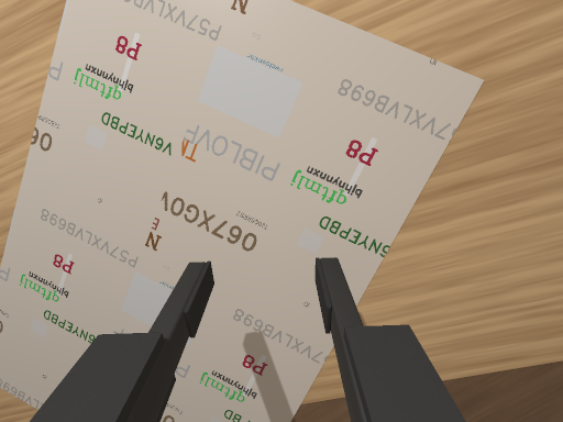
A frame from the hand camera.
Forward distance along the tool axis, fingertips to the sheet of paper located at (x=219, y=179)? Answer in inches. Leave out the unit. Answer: 1.5
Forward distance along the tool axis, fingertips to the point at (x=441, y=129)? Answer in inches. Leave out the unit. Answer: 1.1
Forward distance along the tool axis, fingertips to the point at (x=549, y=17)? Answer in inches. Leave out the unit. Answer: 1.3
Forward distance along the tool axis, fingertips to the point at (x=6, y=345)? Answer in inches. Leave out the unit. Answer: 1.2
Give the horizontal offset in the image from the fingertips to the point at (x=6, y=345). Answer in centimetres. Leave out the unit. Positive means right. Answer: -18.1
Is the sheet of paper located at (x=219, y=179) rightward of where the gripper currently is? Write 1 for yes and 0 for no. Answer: 0
